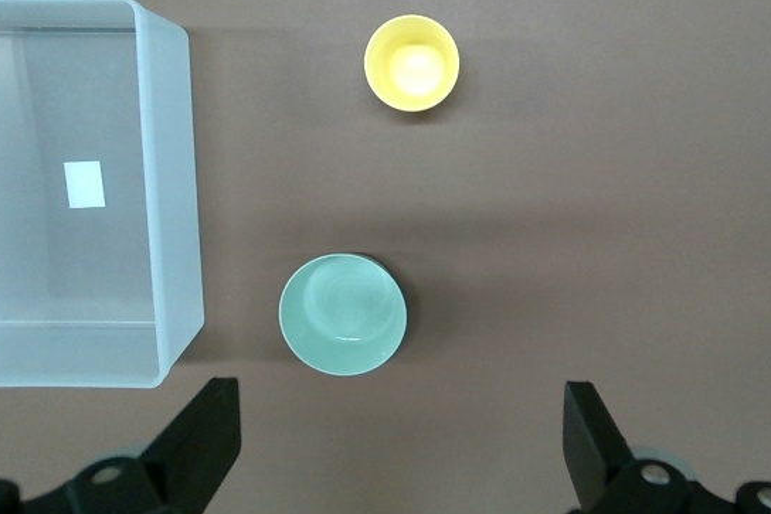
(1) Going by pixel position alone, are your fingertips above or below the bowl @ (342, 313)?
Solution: Below.
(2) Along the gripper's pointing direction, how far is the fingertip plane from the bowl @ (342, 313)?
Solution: 38.2 centimetres.
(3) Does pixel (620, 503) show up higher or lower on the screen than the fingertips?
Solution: Lower.
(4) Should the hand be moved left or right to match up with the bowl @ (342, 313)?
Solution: Left.
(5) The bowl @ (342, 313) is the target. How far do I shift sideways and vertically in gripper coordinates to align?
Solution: 8.9 centimetres left, 10.5 centimetres down.
